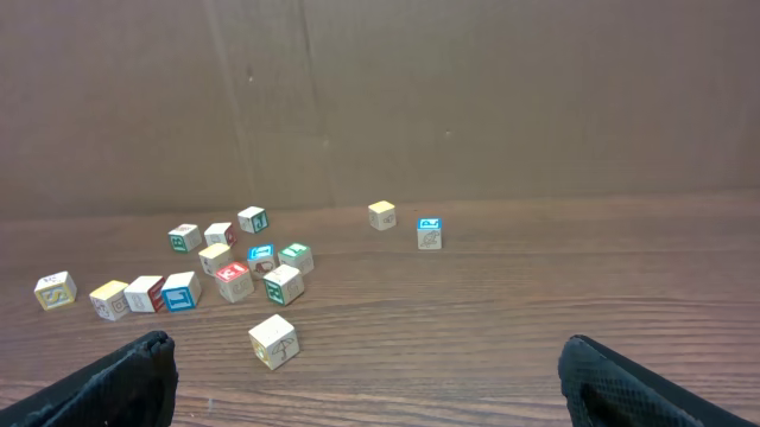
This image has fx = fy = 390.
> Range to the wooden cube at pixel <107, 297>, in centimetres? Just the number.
41.9
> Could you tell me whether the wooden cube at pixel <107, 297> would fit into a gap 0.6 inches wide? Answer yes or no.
No.
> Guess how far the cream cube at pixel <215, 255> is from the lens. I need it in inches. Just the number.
18.9
